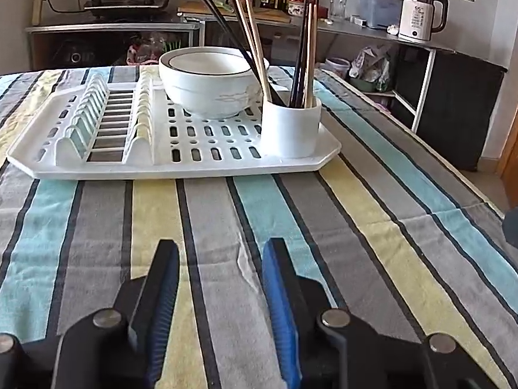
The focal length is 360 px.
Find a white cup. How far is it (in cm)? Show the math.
Location: (290, 130)
Opposite edges: (261, 125), (318, 130)
Span in pixels = √((318 − 261)² + (130 − 125)²) = 57 px
True span ≈ 6.3 cm
Distance = focal length × true span ÷ span in pixels = 360 × 6.3 ÷ 57 = 39.8 cm
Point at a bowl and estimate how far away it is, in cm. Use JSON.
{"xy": [212, 81], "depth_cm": 43.4}
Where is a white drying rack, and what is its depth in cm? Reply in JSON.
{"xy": [98, 130], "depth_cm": 44.7}
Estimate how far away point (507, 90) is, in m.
1.58
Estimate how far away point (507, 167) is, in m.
1.68
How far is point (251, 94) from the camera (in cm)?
46.7
